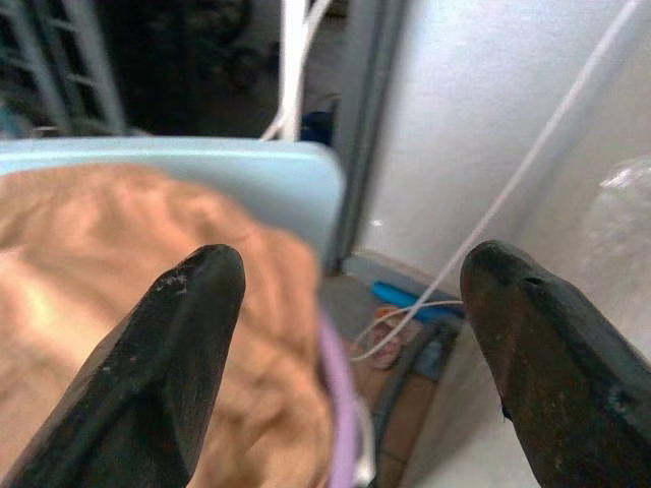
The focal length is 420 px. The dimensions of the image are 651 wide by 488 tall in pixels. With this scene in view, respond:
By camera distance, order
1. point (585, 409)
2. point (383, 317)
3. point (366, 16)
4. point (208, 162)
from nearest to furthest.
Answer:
point (585, 409) < point (208, 162) < point (366, 16) < point (383, 317)

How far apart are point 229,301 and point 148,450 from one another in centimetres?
3.9

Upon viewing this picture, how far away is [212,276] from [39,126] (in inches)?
53.40

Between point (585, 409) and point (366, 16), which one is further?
point (366, 16)

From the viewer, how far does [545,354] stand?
69mm

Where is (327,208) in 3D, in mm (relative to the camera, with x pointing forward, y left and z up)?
(357, 3, 30)

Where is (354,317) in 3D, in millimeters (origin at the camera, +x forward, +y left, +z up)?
(1015, -57, -181)

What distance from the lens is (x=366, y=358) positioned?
3.081 feet

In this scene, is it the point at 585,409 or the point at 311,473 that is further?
the point at 311,473

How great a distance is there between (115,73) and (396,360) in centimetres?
97.2

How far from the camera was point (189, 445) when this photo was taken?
70 millimetres

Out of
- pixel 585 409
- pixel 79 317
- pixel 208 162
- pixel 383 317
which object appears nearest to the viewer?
pixel 585 409

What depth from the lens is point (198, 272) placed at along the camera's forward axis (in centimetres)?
7.9

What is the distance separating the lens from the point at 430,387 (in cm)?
87.6

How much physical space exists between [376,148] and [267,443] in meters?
0.709

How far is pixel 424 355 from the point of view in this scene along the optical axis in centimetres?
89.8

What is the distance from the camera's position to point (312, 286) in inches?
10.02

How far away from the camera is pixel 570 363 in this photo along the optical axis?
0.063 meters

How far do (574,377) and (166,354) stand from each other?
2.42 inches

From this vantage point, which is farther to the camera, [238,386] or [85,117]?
[85,117]

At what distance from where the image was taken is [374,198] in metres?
0.905

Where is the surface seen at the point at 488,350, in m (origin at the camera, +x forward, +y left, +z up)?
(0.091, -0.035, -0.023)

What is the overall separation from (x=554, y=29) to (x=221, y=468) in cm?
67.2
